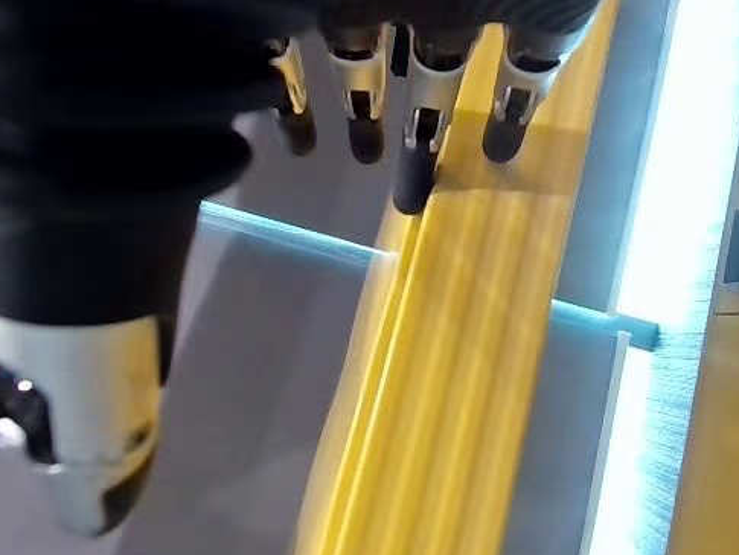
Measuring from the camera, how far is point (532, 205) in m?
0.168

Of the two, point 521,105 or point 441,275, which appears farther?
point 441,275

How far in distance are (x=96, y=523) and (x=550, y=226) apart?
15.6 cm

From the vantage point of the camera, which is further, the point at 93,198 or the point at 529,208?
the point at 529,208

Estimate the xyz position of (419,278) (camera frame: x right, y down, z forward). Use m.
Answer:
(0.019, 0.000, 0.177)

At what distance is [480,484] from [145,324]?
5.96 inches

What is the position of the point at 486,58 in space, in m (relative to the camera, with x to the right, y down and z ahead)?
(0.039, -0.072, 0.157)

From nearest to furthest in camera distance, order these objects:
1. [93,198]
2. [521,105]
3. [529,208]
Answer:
[93,198]
[521,105]
[529,208]

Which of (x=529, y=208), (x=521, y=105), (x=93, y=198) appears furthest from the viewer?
(x=529, y=208)

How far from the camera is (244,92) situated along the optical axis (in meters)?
0.061

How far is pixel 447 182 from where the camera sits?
15.8 centimetres

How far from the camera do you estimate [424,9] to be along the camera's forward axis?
86mm

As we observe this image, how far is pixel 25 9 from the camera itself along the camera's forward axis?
48 millimetres

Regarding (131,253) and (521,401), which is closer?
(131,253)

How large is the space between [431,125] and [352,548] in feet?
0.462

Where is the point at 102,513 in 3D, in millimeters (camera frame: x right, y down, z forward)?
(-36, 32, 68)

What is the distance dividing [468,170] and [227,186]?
4.16 inches

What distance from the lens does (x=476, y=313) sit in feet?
0.592

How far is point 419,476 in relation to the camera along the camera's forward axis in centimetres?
17.1

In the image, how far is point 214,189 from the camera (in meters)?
0.067

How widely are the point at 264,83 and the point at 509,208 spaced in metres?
0.121

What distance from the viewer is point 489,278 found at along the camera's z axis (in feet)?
0.598

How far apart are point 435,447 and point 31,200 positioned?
0.516 ft
